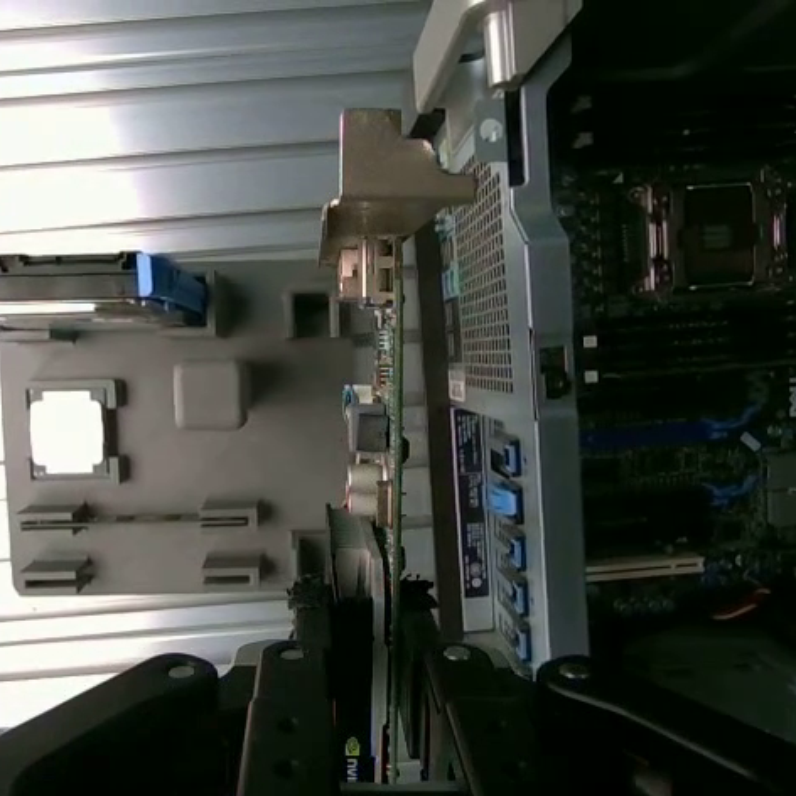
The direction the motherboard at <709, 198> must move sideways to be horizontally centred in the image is left.
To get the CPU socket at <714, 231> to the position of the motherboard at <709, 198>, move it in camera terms 0.4 centimetres left, 2.0 centimetres up and 0.2 centimetres back.
